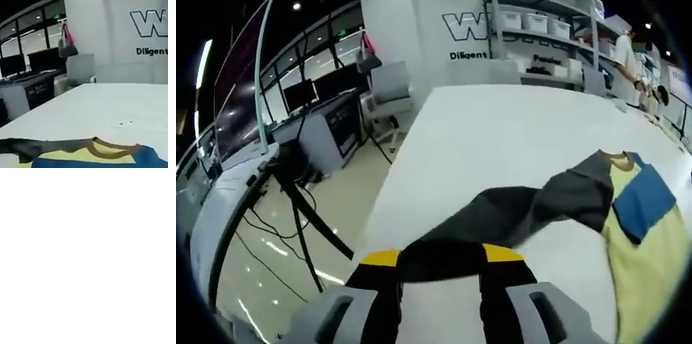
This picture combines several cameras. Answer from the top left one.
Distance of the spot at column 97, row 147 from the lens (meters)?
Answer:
0.386 meters
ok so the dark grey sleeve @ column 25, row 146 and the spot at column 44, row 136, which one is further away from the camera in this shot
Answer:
the spot at column 44, row 136
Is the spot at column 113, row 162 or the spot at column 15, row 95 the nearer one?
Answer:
the spot at column 113, row 162
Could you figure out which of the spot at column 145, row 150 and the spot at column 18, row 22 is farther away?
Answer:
the spot at column 18, row 22
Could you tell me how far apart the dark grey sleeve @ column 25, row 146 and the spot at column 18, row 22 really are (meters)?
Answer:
4.501 meters
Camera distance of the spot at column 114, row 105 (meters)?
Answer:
0.679 meters
